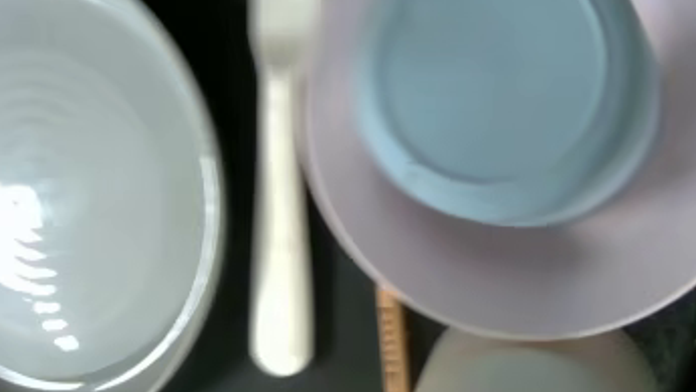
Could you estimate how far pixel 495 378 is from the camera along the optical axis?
147 millimetres

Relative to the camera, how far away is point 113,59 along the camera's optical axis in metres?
0.267

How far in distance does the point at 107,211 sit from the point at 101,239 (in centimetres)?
1.2

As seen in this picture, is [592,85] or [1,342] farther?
[1,342]

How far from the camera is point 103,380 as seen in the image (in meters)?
0.269

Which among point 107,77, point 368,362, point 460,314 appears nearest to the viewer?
point 460,314

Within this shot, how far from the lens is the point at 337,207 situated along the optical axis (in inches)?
7.33

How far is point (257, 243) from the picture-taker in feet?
0.796

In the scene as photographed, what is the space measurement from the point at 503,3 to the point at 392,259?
79 mm

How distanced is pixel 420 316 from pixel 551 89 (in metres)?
0.119

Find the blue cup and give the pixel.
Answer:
(509, 63)

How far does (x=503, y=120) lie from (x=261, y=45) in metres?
0.133

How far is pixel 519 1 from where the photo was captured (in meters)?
0.124

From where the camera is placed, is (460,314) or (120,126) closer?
(460,314)

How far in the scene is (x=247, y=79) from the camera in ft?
0.812

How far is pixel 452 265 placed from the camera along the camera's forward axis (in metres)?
0.179

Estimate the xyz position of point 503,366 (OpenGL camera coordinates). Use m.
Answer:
(0.037, -0.041, -0.151)

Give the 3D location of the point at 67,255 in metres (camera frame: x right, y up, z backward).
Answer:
(-0.113, -0.025, -0.277)
